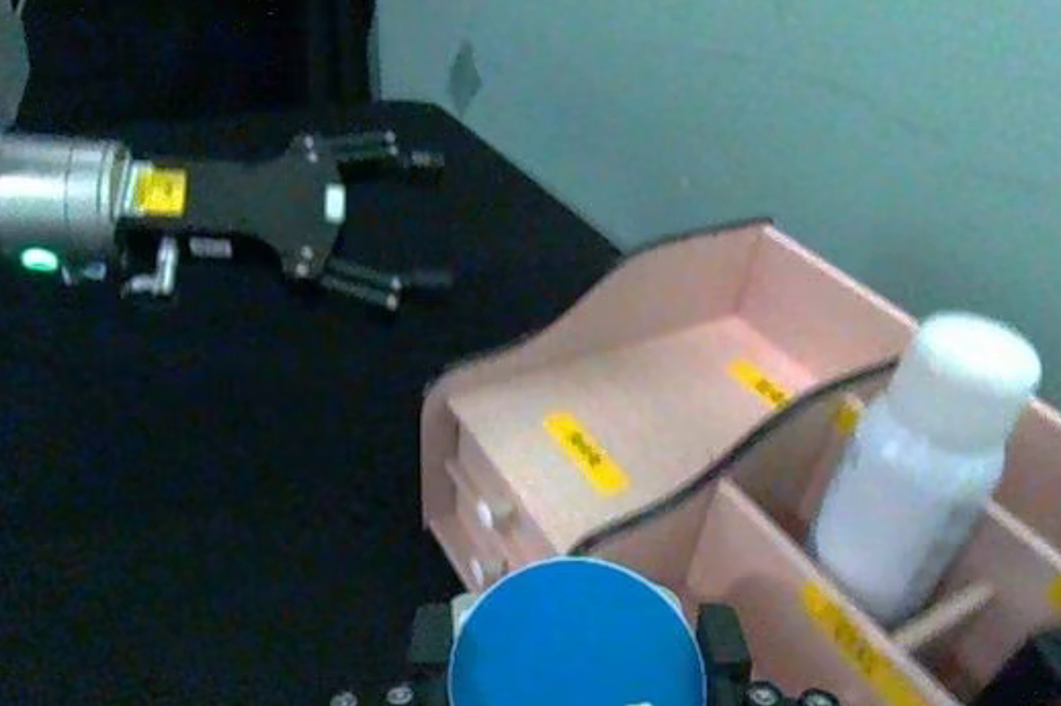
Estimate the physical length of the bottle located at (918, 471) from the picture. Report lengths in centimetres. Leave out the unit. 10.0
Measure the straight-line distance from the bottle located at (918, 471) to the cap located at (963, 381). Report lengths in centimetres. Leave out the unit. 3.2
